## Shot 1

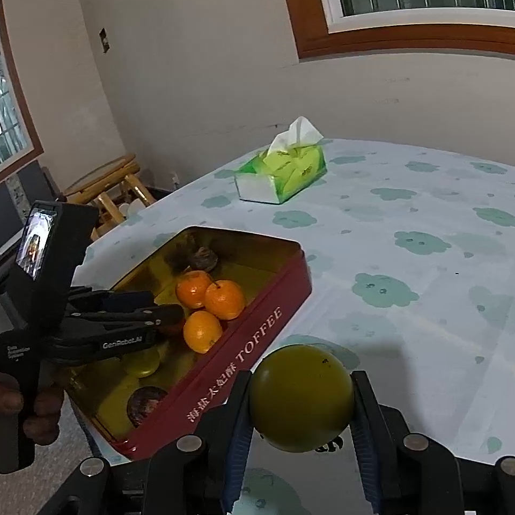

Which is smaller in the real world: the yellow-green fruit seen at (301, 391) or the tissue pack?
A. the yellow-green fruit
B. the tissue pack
A
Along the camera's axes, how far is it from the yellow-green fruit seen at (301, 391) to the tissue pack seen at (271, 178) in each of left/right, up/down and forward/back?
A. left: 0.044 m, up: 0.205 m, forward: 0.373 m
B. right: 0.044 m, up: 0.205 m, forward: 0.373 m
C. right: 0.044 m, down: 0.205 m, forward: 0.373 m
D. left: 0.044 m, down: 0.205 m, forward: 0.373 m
A
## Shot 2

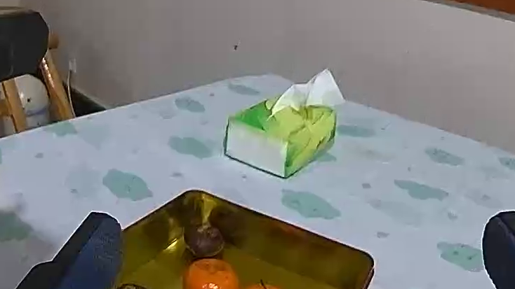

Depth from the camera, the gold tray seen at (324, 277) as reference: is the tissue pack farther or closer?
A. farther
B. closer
A
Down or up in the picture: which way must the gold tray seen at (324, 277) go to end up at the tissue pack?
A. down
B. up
B
